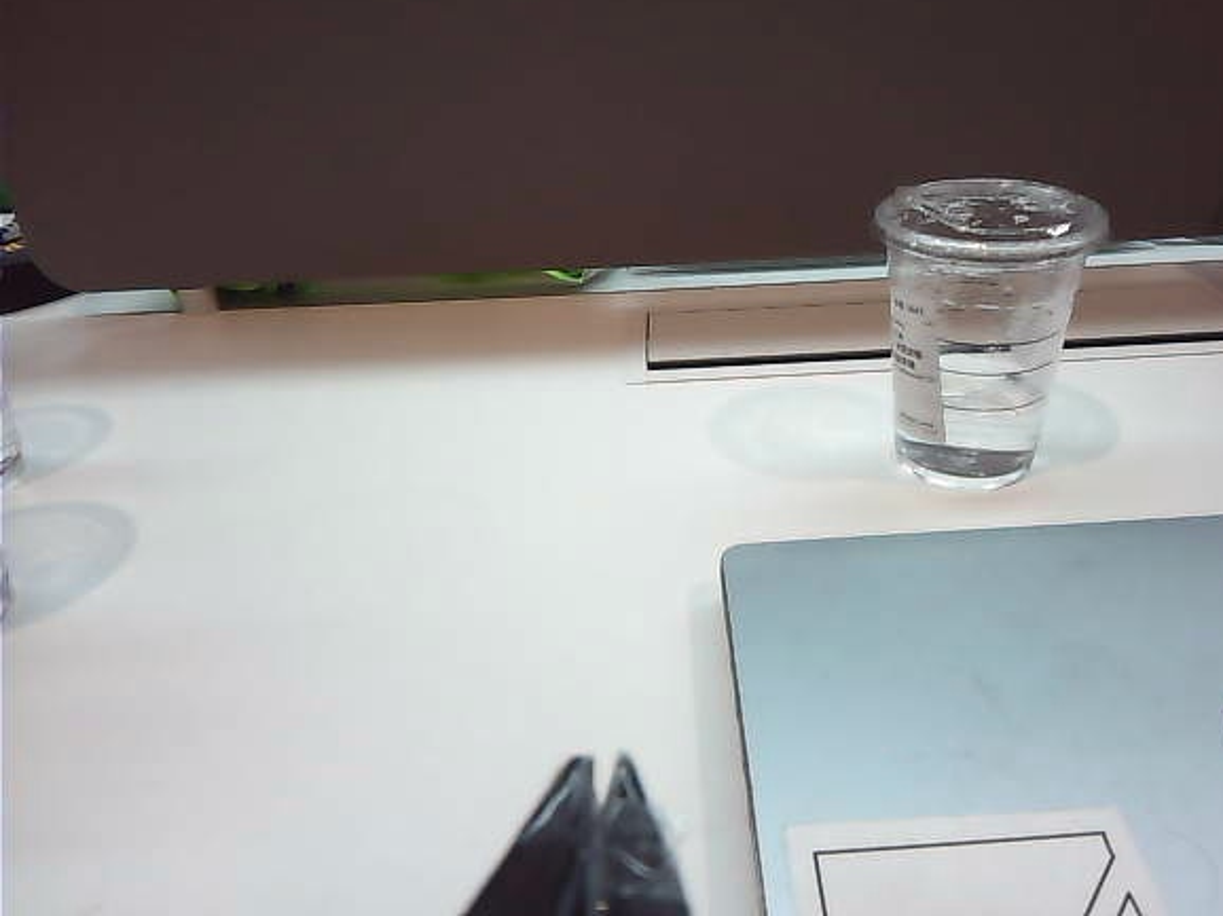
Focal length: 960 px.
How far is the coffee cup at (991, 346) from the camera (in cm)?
42.8
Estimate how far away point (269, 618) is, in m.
0.376
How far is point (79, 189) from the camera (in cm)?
63.5
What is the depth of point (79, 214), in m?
0.643
